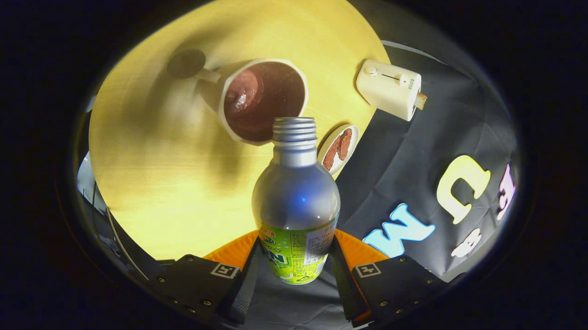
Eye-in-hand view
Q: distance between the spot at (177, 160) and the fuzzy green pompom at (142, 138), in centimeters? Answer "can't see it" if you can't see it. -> can't see it
Locate the white ceramic cup with one point. Answer "can't see it" if you can't see it. -> (260, 100)
